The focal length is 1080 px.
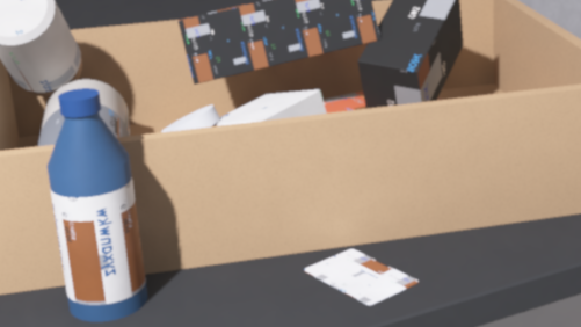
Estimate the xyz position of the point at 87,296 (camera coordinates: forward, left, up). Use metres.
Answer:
(0.849, 0.156, -0.102)

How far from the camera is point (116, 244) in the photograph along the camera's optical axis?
837mm

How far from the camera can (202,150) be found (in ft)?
2.931

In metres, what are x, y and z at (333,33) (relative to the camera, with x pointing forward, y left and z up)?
(1.101, -0.044, 0.134)

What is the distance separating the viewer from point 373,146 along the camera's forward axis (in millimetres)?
915

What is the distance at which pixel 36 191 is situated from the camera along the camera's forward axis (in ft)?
2.904

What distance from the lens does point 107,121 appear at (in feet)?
3.449

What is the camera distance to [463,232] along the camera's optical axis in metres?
0.952

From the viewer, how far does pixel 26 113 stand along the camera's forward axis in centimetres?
125.8

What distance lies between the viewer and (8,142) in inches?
46.45

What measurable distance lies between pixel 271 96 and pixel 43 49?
240 mm

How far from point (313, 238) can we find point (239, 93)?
388 millimetres

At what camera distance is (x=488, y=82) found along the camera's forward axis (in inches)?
52.34

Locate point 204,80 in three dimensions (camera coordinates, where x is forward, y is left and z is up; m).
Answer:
(1.096, 0.087, 0.084)
